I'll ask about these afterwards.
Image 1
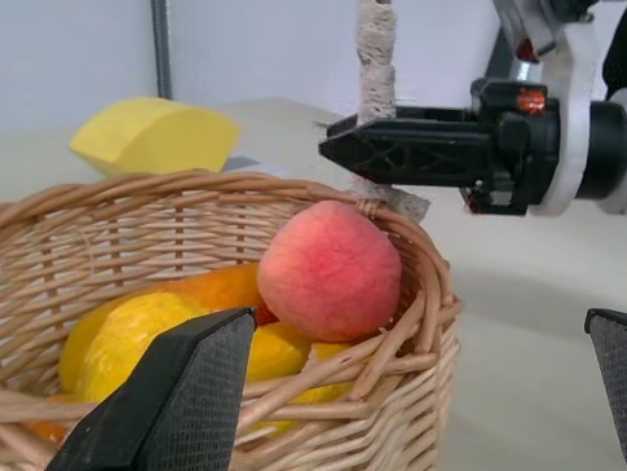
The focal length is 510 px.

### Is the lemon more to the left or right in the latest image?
Left.

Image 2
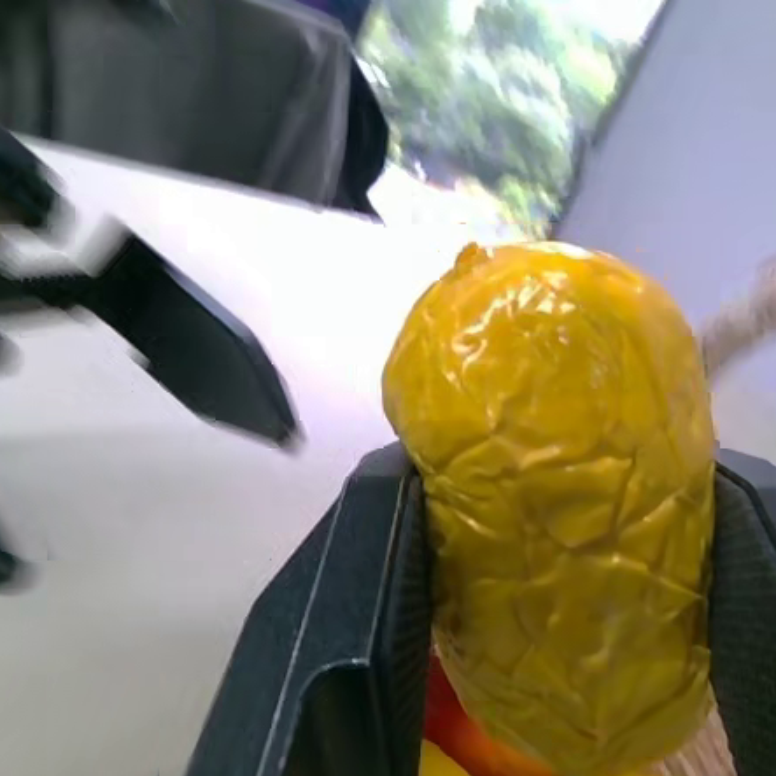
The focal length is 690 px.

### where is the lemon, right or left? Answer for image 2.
Right.

